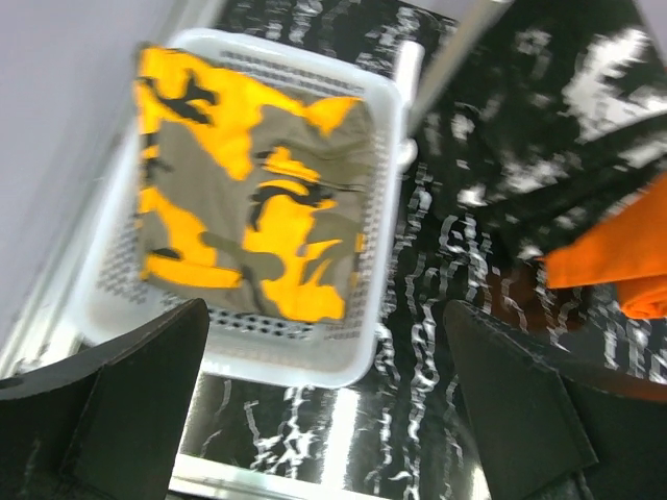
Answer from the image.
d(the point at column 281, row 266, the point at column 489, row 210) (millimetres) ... 280
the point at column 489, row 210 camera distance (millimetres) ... 516
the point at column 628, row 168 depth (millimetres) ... 352
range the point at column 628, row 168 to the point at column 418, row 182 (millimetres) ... 251
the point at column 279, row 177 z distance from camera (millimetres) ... 434
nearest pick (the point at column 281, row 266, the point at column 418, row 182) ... point at column 281, row 266
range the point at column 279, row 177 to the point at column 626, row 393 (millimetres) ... 399
